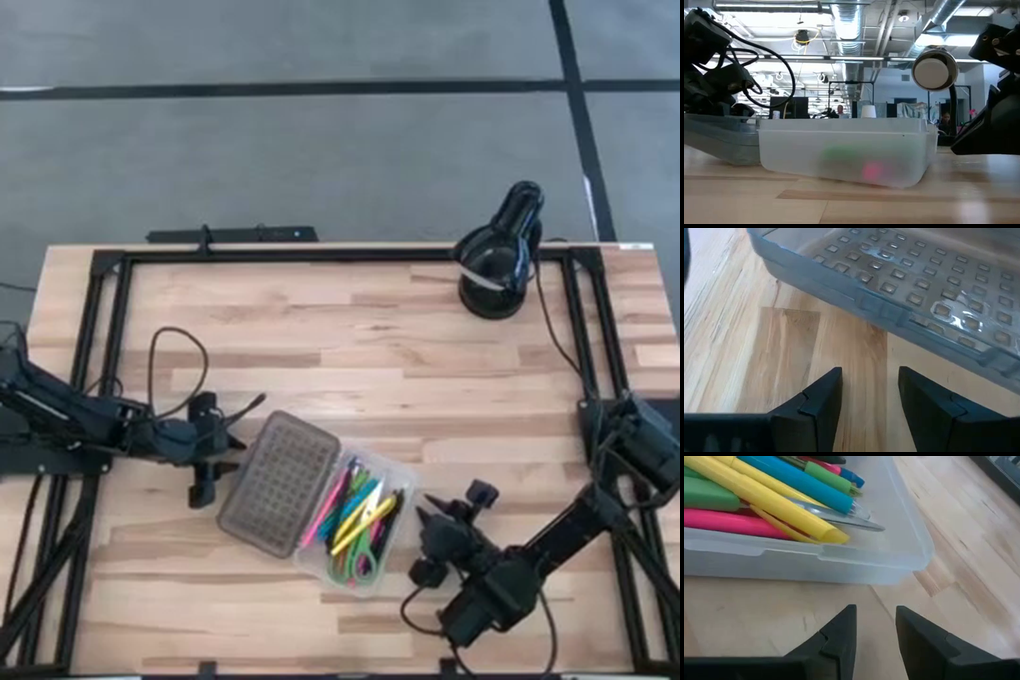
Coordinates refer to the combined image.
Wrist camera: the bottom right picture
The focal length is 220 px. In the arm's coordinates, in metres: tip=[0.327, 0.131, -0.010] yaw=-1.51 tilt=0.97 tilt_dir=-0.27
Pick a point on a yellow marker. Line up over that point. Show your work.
Yellow marker: at (770, 496)
Going straight down, the gripper lands at: (866, 620)
Error right in the picture ≈ -0.062 m
Error up in the picture ≈ 0.044 m
Picture right, in the arm's axes = (cos(yaw), sin(yaw)) = (cos(-1.51), sin(-1.51)) = (0.061, -0.998)
Picture up, in the arm's axes = (-sin(yaw), cos(yaw)) = (0.998, 0.061)
Move = error right × picture right + error up × picture up = -0.062 × (0.061, -0.998) + 0.044 × (0.998, 0.061) = (0.040, 0.065) m
New position = tip + move = (0.327, 0.131) + (0.040, 0.065) = (0.367, 0.196) m
Length of the move = √(0.040² + 0.065²) = 0.076 m
Lined up already (within 0.02 m)? 0.076 ≥ 0.02, so no
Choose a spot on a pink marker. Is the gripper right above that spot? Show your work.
Pink marker: at (718, 520)
Going straight down, the gripper lands at: (866, 620)
Error right in the picture ≈ -0.080 m
Error up in the picture ≈ 0.029 m
Picture right, in the arm's axes = (cos(yaw), sin(yaw)) = (cos(-1.51), sin(-1.51)) = (0.061, -0.998)
Picture up, in the arm's axes = (-sin(yaw), cos(yaw)) = (0.998, 0.061)
Move = error right × picture right + error up × picture up = -0.080 × (0.061, -0.998) + 0.029 × (0.998, 0.061) = (0.024, 0.082) m
New position = tip + move = (0.327, 0.131) + (0.024, 0.082) = (0.351, 0.213) m
Length of the move = √(0.024² + 0.082²) = 0.085 m
Lined up (within 0.02 m)? 0.085 ≥ 0.02, so no
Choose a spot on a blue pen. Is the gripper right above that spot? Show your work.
Blue pen: at (800, 486)
Going straight down, the gripper lands at: (866, 620)
Error right in the picture ≈ -0.050 m
Error up in the picture ≈ 0.062 m
Picture right, in the arm's axes = (cos(yaw), sin(yaw)) = (cos(-1.51), sin(-1.51)) = (0.061, -0.998)
Picture up, in the arm's axes = (-sin(yaw), cos(yaw)) = (0.998, 0.061)
Move = error right × picture right + error up × picture up = -0.050 × (0.061, -0.998) + 0.062 × (0.998, 0.061) = (0.059, 0.054) m
New position = tip + move = (0.327, 0.131) + (0.059, 0.054) = (0.386, 0.185) m
Length of the move = √(0.059² + 0.054²) = 0.080 m
Lined up (within 0.02 m)? 0.080 ≥ 0.02, so no
